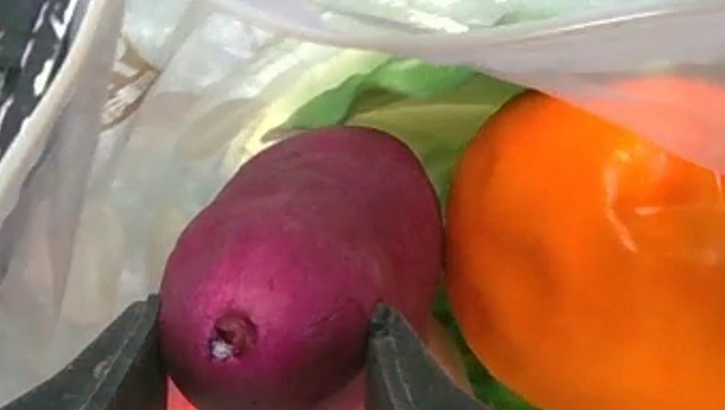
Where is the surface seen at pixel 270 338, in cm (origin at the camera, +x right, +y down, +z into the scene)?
(-1.2, 1.8, 12.3)

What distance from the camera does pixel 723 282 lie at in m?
0.175

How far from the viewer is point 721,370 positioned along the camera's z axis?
17.6 cm

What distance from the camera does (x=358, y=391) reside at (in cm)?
14.0

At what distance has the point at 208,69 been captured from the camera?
33.3 cm

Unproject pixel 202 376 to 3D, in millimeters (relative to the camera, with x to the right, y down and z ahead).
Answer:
(-22, 23, 124)

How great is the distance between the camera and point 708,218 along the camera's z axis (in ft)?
0.573

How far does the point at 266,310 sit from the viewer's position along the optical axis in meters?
0.123

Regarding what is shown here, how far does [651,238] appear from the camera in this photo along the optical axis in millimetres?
174

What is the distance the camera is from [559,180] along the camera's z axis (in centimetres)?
17.4

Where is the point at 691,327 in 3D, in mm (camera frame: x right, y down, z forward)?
(60, 23, 175)

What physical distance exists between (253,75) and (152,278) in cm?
8.0

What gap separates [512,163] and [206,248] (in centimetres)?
7.1

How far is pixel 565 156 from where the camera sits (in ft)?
0.573
